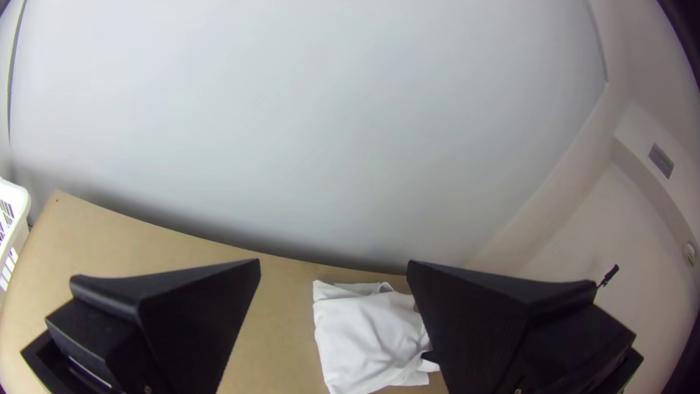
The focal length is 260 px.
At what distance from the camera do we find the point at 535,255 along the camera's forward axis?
60.47 inches

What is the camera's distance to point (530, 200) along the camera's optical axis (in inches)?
37.86

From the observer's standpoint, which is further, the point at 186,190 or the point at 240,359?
the point at 186,190

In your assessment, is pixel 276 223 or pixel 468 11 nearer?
pixel 468 11

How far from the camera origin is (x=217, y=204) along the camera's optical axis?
1.722ft

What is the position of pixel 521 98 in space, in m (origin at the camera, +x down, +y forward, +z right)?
(-0.284, 0.573, 0.501)

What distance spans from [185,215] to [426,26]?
67.2 centimetres

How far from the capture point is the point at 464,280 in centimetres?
6.8

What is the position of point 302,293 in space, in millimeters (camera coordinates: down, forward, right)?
(196, 485, -94)

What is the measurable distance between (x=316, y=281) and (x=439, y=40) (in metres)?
0.555

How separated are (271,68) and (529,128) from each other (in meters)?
0.775

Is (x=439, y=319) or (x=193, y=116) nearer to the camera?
(x=439, y=319)

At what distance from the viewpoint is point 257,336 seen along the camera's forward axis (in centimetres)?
35.3

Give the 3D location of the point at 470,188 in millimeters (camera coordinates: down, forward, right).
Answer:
(-28, 752, 388)

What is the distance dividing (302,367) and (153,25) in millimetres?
639

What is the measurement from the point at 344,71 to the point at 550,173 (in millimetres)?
1040

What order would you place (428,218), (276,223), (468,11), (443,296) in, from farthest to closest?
(428,218) > (276,223) > (468,11) > (443,296)

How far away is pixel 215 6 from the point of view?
0.282 metres

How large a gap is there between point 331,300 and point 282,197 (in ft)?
0.843

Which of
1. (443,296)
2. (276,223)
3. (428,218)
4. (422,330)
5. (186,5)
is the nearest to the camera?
(443,296)

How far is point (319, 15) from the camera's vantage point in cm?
34.6

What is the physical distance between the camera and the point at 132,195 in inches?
16.95

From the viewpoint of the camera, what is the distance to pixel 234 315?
7.7 centimetres
